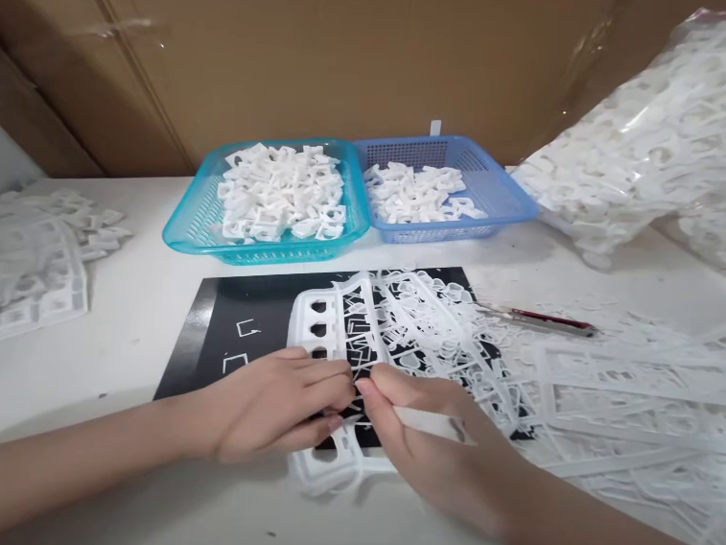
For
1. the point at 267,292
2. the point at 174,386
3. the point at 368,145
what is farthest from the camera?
the point at 368,145

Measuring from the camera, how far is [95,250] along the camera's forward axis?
14.11 inches

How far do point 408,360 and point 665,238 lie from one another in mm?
382

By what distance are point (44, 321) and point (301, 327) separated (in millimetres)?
269

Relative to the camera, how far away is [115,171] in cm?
48.8

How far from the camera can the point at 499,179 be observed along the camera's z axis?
0.394m

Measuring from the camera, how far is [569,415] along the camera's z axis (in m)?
0.233

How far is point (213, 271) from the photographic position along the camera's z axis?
350mm

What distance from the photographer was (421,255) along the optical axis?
0.360 m

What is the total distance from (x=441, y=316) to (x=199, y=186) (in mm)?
346

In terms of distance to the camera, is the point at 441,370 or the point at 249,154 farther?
the point at 249,154

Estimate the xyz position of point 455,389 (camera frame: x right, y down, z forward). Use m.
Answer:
(0.054, 0.091, 0.180)

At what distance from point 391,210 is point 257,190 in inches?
7.29

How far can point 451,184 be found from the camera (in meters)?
0.440

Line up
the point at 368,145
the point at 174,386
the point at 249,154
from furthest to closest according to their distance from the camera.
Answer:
the point at 368,145 → the point at 249,154 → the point at 174,386

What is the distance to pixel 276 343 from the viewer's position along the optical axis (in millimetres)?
286

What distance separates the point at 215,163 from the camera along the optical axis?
15.83 inches

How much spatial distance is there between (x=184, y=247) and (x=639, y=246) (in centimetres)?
51.8

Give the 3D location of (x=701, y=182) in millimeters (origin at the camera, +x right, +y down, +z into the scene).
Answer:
(309, -110, 282)

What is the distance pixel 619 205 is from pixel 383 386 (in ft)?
1.084

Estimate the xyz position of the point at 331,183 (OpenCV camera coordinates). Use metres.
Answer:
(-0.044, -0.164, 0.408)

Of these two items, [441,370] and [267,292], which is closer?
[441,370]

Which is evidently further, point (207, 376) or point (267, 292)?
point (267, 292)
